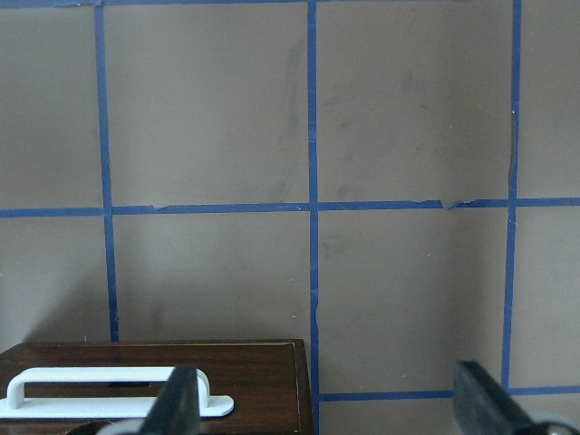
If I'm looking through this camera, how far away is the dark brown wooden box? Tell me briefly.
Depth: 408 millimeters.
